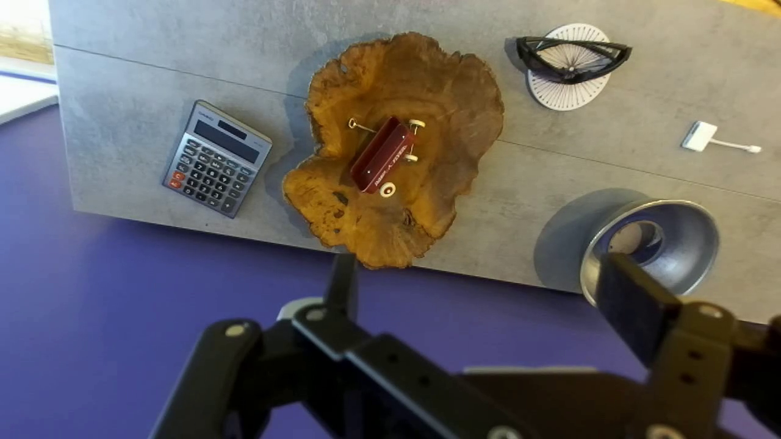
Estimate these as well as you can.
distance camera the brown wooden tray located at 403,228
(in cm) About 62.6 centimetres from the camera.
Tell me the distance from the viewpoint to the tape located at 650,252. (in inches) Close to 27.0 inches.
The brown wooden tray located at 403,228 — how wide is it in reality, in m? About 0.234 metres across.
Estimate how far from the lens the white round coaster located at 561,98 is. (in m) 0.574 metres.
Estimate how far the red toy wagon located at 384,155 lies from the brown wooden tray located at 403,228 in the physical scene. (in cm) Straight line: 12.1 centimetres.
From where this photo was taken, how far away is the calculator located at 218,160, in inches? Somewhere near 23.0 inches.
